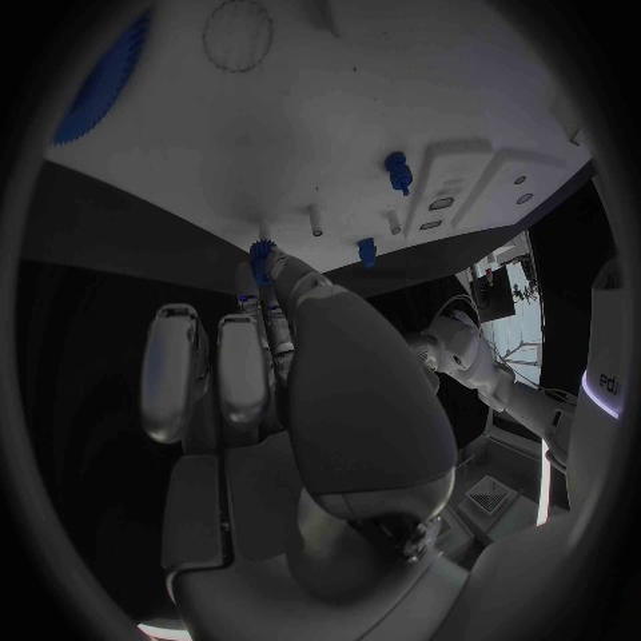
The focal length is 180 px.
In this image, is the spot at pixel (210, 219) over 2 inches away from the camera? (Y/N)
Y

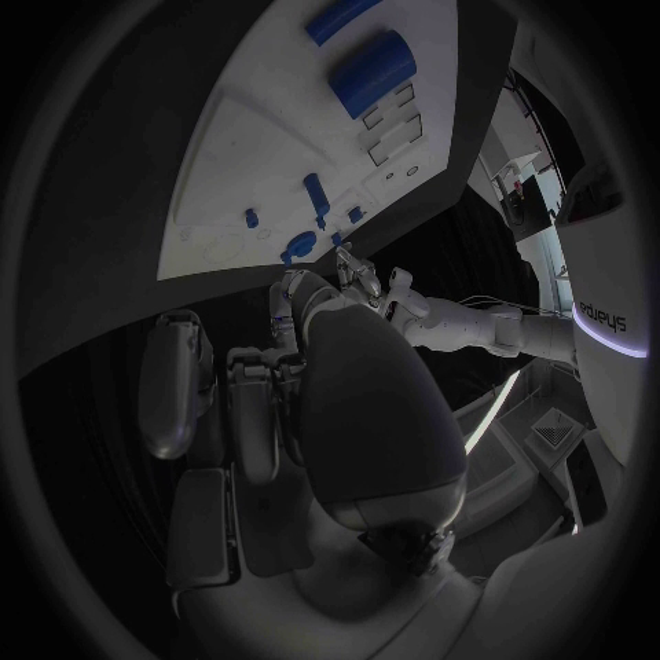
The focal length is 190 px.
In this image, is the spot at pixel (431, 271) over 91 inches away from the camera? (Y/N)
N

